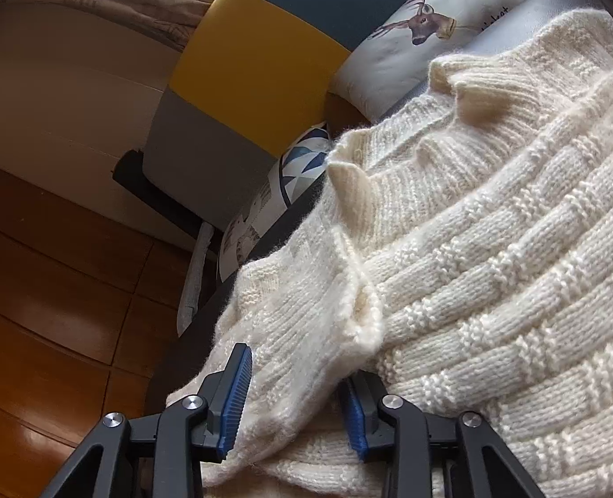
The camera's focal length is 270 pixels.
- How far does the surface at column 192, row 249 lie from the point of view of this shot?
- ~59.0 in
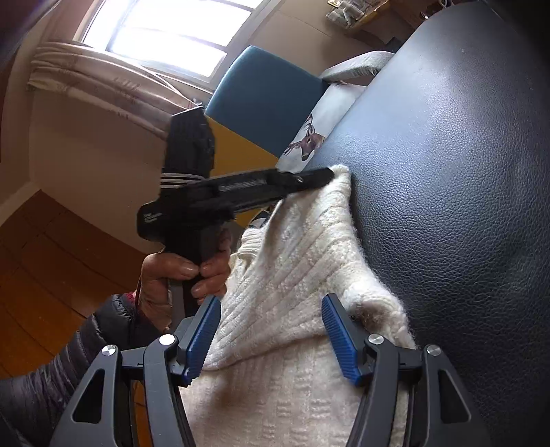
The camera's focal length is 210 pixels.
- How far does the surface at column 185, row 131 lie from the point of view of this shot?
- ~6.1 in
